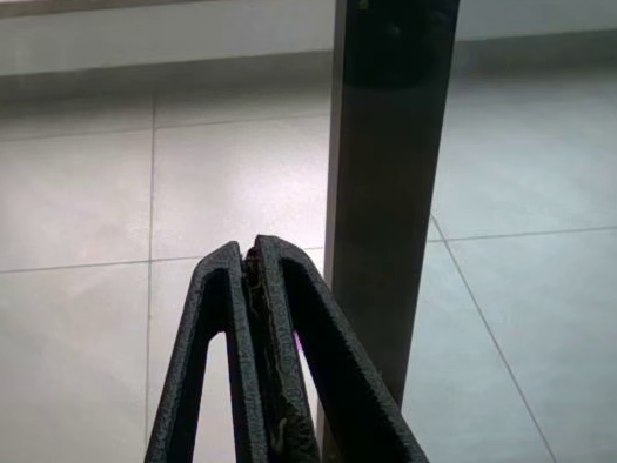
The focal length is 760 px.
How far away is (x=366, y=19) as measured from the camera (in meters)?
0.58

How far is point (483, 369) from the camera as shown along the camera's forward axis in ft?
3.57

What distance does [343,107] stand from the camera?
61.7 cm

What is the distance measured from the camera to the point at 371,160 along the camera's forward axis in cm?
64.4

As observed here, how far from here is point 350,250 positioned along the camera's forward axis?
0.69 m
